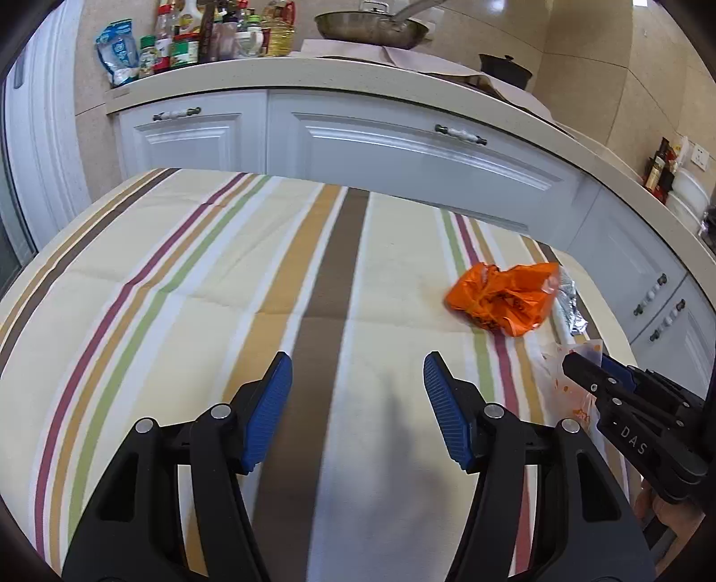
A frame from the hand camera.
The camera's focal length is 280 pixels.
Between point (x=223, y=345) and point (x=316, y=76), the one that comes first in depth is point (x=223, y=345).
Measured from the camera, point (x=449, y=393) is 3.5 in away.
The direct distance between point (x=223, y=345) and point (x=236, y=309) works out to 1.3 in.
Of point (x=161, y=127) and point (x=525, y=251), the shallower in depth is point (x=525, y=251).
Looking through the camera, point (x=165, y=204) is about 10.7 in away.
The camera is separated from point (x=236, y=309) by 7.2 in.
